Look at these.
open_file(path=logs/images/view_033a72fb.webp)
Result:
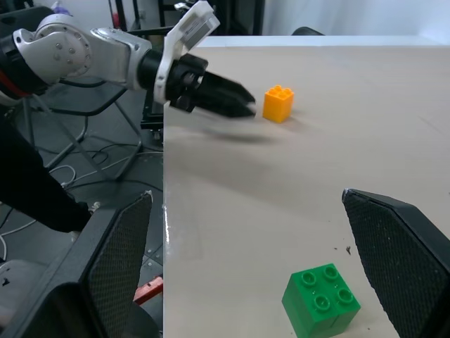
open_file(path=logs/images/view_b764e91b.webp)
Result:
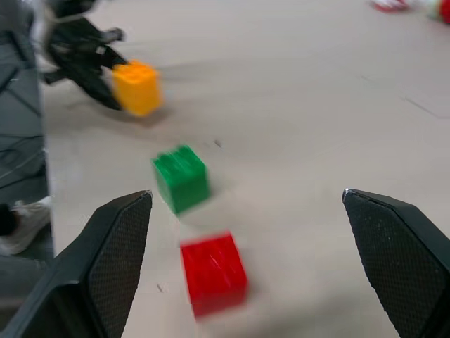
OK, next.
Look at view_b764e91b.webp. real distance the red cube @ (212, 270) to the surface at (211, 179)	98 mm
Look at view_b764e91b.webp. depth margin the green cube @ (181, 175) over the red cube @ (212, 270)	51 mm
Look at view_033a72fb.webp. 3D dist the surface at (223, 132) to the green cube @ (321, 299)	242 mm
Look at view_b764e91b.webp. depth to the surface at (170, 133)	279 mm
